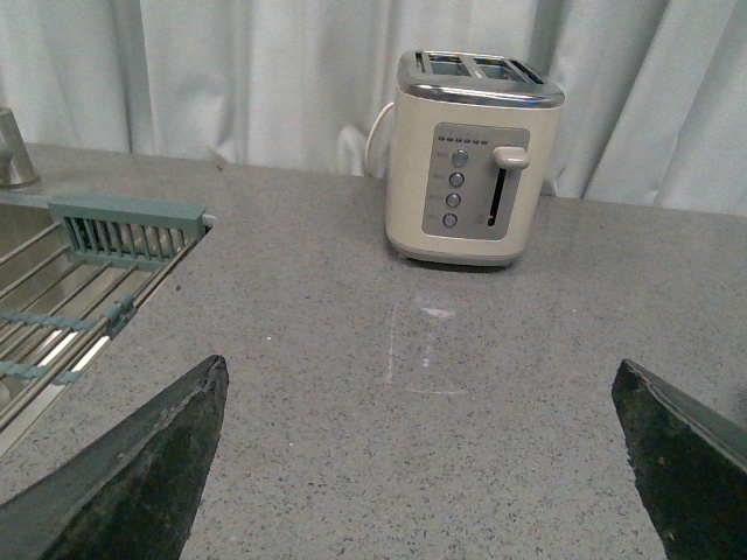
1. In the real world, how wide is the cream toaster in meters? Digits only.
0.148
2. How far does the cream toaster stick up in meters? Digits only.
0.187
